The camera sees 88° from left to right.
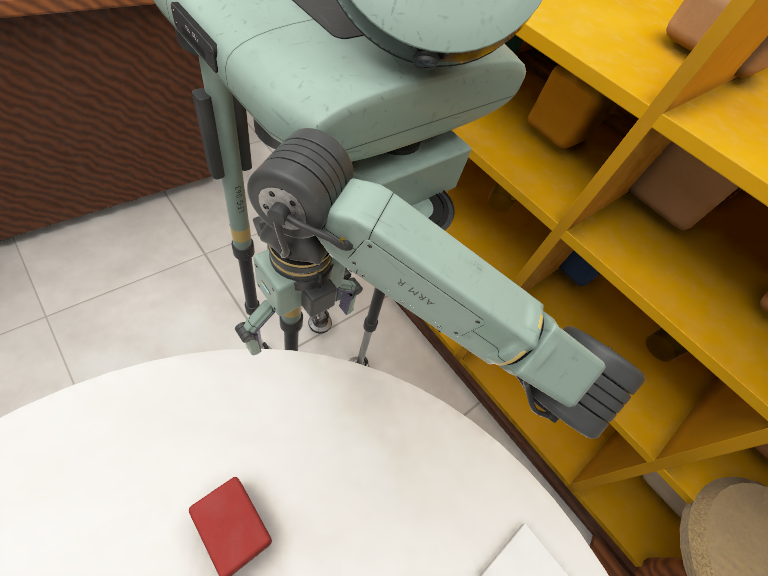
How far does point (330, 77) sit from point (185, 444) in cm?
56.9

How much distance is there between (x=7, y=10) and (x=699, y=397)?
2261mm

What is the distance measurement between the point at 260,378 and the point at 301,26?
1.756 ft

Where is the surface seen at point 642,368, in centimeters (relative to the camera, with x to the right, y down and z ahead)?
(80.5, 25.1, 124.8)

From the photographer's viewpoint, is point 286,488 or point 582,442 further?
point 582,442

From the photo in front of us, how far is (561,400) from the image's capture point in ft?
1.287

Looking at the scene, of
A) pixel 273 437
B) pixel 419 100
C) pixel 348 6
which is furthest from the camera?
pixel 273 437

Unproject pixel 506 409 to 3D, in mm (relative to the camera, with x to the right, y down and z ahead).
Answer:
(468, 464, 1532)

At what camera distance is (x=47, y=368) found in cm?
139.0

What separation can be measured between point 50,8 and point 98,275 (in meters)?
0.910

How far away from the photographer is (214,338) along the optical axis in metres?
1.560

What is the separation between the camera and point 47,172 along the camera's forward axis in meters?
1.489

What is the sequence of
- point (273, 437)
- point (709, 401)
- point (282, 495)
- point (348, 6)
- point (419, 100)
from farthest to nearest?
point (709, 401) > point (273, 437) > point (282, 495) > point (419, 100) > point (348, 6)

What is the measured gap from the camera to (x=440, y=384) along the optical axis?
1.627 m

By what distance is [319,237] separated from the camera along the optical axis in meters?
0.318

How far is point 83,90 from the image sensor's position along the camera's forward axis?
1.371m

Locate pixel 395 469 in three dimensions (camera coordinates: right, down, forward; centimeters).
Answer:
(1.9, 30.0, 66.2)

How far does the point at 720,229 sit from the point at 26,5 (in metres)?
2.009

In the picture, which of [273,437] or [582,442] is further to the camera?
[582,442]

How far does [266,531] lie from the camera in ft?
1.757

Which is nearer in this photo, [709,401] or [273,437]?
[273,437]

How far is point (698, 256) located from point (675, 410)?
1.546ft

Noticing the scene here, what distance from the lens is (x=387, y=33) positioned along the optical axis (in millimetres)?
389
